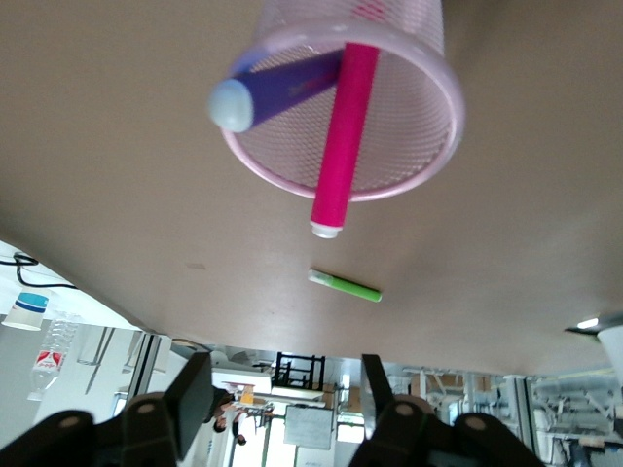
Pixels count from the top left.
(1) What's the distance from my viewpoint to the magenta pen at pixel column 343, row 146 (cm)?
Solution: ~15.6 centimetres
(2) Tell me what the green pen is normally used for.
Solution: writing or drawing
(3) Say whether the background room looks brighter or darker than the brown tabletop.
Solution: brighter
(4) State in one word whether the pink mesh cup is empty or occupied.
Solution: occupied
